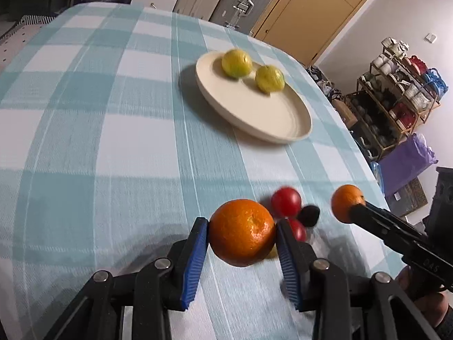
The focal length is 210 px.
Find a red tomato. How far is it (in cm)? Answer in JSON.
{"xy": [286, 199], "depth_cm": 23.2}
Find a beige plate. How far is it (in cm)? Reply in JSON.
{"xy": [278, 117], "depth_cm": 37.1}
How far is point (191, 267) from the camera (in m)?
0.076
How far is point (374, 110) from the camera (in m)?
1.794
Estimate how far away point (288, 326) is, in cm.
17.0
